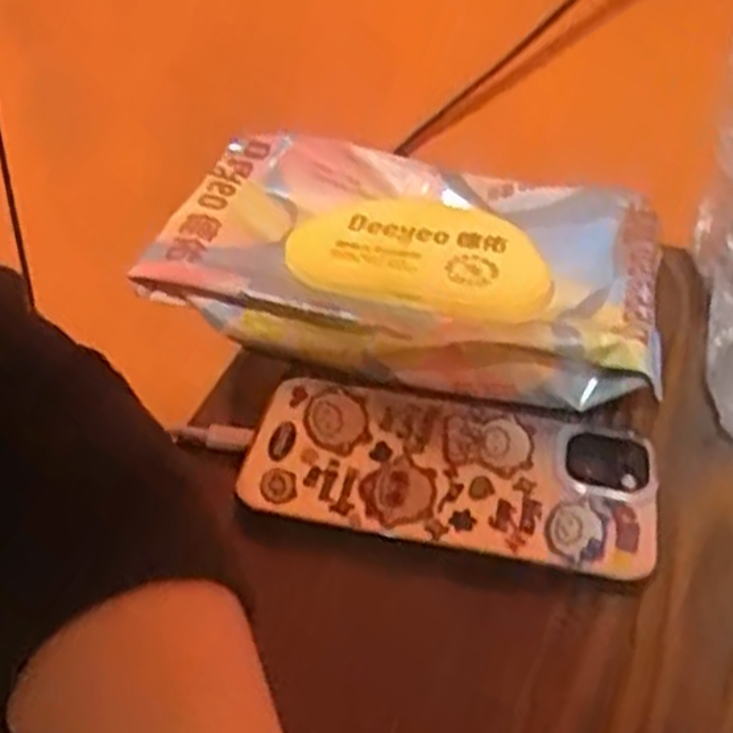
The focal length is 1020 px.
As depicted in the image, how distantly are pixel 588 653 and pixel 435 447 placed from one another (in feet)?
0.318

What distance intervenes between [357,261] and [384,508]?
0.414 feet

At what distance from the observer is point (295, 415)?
1.299 ft

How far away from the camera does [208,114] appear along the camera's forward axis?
0.525 metres

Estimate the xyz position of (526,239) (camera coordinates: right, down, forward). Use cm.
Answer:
(7.2, -5.7, 45.6)

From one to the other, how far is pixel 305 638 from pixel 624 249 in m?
0.223

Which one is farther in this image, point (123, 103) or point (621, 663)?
point (123, 103)

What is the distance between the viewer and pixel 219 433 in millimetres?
391

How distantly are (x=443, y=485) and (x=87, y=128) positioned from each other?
1.089ft

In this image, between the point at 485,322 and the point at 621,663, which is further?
the point at 485,322

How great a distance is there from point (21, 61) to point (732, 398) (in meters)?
0.419

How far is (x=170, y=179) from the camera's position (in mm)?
573

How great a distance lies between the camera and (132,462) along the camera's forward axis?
1.029ft

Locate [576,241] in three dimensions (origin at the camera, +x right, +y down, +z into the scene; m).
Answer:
(0.092, -0.054, 0.445)

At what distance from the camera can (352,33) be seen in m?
0.424

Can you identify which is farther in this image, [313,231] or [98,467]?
[313,231]

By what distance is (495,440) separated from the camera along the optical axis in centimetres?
38.9

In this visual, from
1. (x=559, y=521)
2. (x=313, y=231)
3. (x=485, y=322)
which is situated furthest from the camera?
(x=313, y=231)

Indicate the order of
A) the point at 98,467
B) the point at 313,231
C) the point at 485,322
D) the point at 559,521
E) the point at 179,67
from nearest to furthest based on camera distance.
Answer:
1. the point at 98,467
2. the point at 559,521
3. the point at 485,322
4. the point at 313,231
5. the point at 179,67

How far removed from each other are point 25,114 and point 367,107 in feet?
0.714

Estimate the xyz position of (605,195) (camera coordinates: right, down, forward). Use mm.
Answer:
(108, -77, 462)

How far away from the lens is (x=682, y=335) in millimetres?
489

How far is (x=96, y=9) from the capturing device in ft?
1.712
